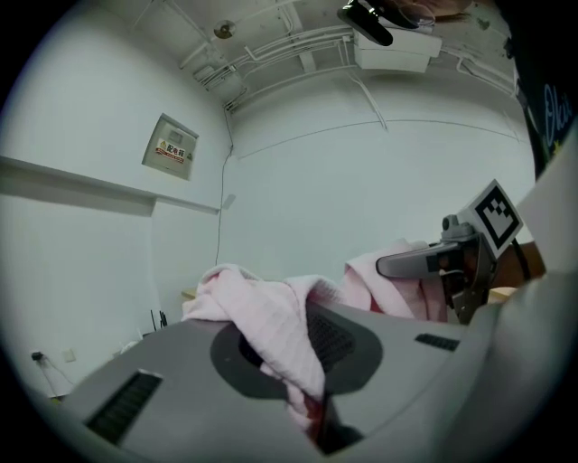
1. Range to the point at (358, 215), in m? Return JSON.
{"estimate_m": 1.040}
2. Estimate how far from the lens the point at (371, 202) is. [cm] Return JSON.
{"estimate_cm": 100.4}
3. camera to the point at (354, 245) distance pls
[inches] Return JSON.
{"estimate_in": 40.6}
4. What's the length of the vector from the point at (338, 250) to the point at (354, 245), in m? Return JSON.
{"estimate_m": 0.137}
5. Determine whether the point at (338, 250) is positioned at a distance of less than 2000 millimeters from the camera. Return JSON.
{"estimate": true}
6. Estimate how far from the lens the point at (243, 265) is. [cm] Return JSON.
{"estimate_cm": 141.5}
